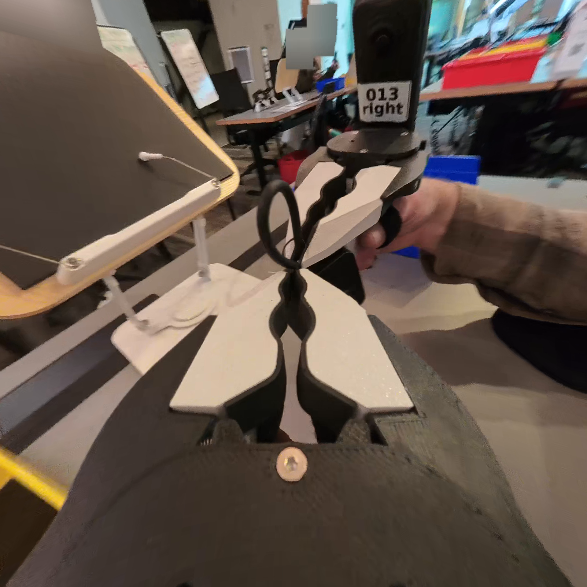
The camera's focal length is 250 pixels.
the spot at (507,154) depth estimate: 81.2 in
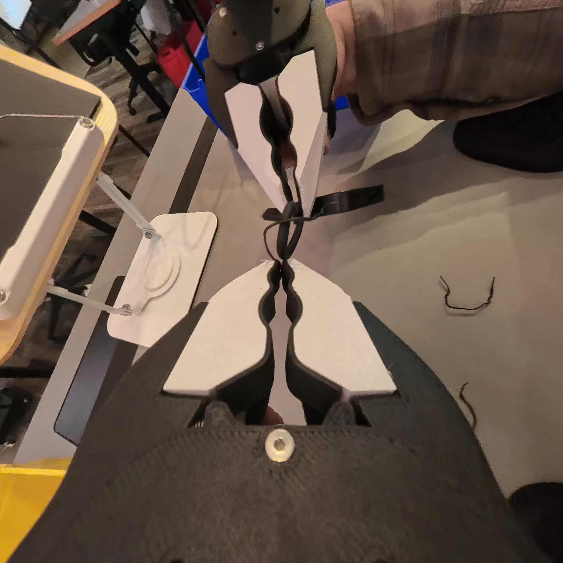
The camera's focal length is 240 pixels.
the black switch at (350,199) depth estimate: 6.2 in
